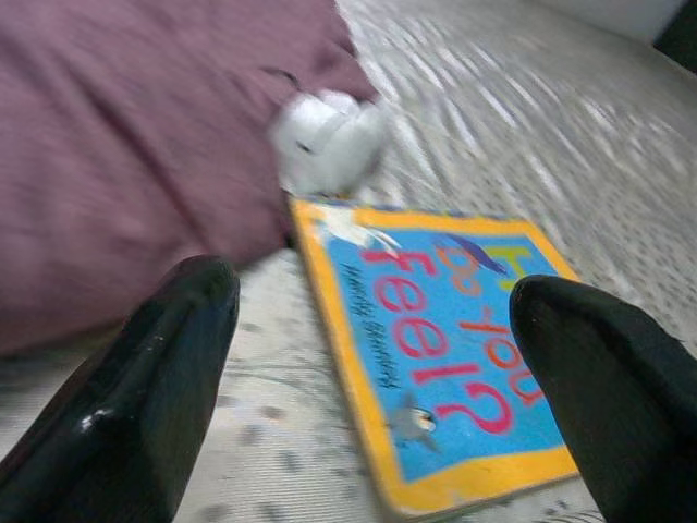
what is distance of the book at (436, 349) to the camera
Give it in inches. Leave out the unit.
8.3
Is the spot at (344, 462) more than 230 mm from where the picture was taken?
Nope.
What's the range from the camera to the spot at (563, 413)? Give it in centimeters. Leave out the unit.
8.4
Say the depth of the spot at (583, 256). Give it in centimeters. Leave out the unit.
33.6
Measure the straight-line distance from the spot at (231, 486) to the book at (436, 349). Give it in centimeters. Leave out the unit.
10.8
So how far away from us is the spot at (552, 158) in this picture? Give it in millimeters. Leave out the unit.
456
